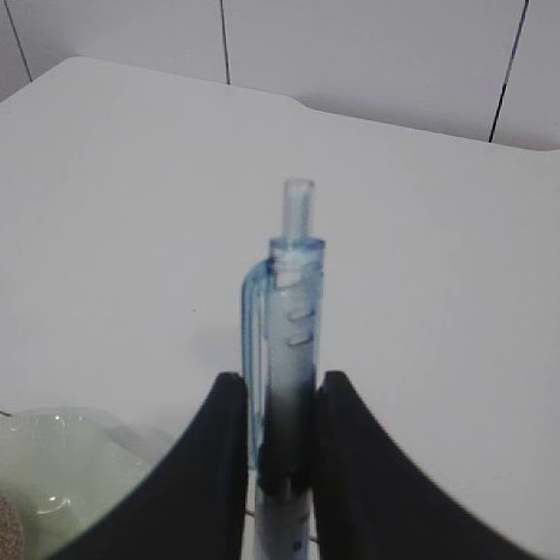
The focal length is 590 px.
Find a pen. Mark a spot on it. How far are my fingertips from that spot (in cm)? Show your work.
Where the fingertips would meet: at (278, 388), depth ≈ 12.1 cm
Pen: at (283, 287), depth ≈ 10.9 cm
Forward = object depth - fingertip depth = 10.9 - 12.1 = -1.2 cm
Right of the fingertips ≈ 0.1 cm
Down from the fingertips ≈ -2.1 cm
Straight-line distance = sqrt(forward^2 + right^2 + down^2) = sqrt((-1.2)^2 + 0.1^2 + (-2.1)^2) = 2.4 cm
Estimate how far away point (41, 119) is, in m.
0.86
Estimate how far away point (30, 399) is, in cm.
52.1
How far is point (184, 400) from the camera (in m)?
0.52
